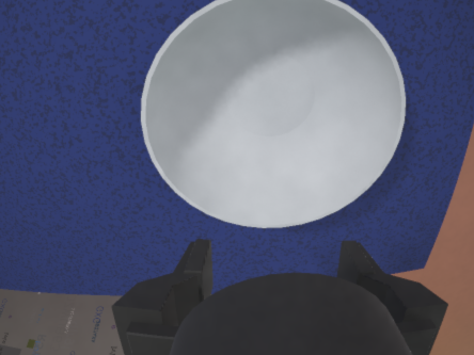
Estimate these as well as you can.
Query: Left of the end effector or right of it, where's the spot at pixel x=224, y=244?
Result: left
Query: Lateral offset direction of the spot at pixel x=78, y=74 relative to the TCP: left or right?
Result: left
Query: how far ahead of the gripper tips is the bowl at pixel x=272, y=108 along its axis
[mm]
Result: 127 mm
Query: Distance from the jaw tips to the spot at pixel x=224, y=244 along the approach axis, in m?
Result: 0.182 m
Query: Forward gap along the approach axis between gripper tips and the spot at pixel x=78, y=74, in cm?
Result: 11.0 cm
